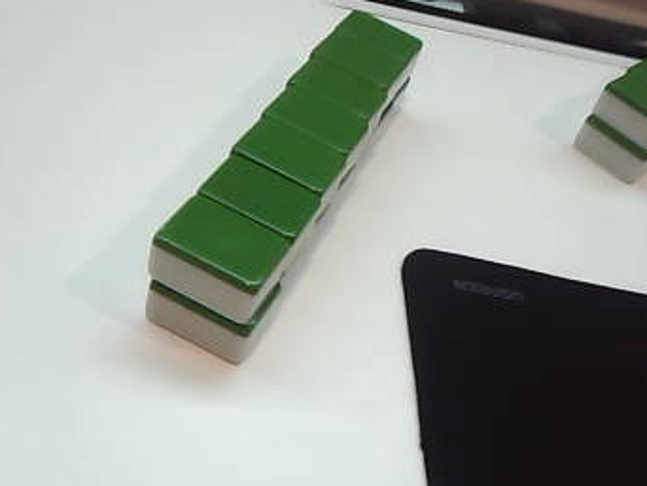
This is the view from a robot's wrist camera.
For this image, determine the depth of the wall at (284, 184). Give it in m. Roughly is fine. 0.35m
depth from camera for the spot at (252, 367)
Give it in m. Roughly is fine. 0.34m
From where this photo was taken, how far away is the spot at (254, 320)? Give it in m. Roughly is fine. 0.33m
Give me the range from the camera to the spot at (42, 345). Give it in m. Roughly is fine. 0.32m
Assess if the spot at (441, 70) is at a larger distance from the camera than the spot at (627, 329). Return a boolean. true
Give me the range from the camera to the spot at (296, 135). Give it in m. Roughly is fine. 0.38m
